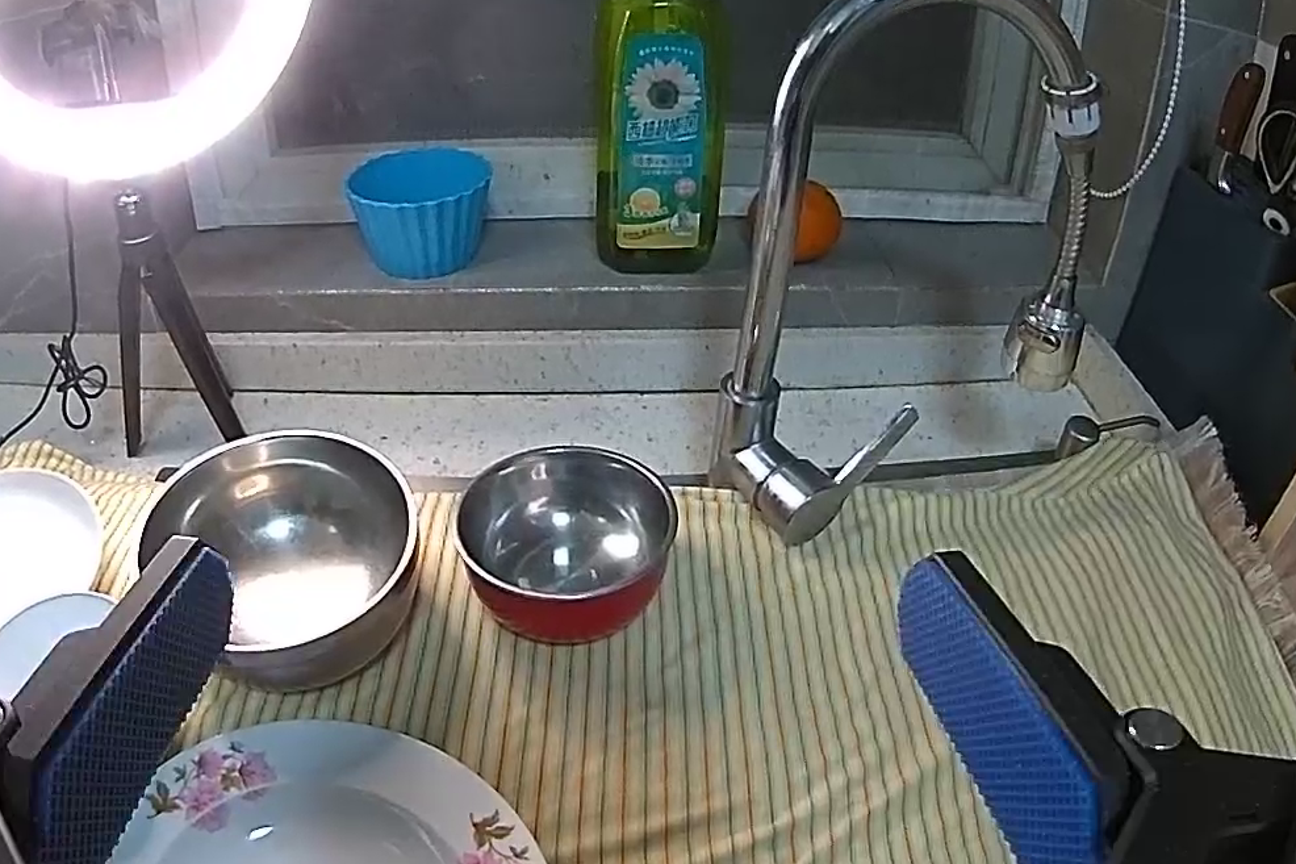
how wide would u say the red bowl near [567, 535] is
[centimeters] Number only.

10.8

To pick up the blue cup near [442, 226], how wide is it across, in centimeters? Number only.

9.7

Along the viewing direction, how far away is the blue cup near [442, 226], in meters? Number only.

0.576

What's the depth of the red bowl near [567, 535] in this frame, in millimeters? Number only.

430

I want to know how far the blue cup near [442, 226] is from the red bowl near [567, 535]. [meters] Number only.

0.251

